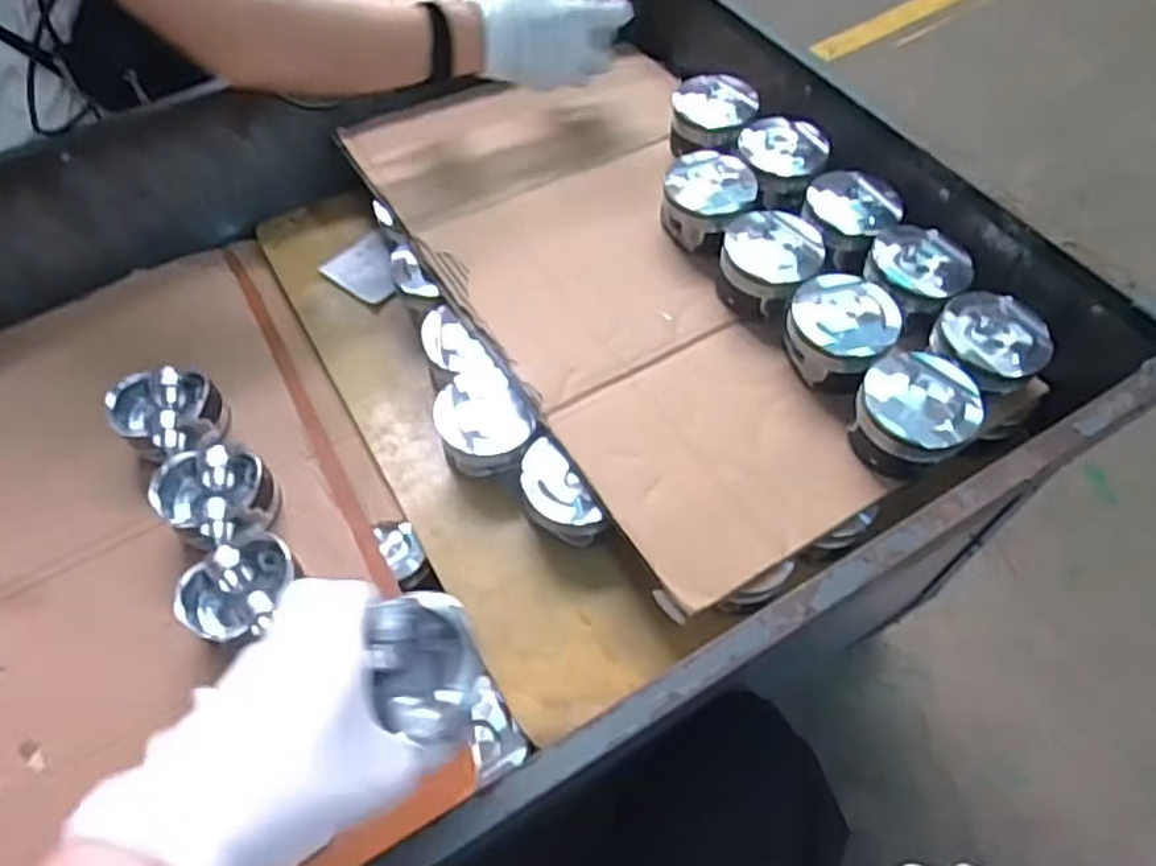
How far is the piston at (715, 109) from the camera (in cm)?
77.3
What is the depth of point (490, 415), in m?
0.63
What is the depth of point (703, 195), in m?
0.68
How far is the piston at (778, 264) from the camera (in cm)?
66.1
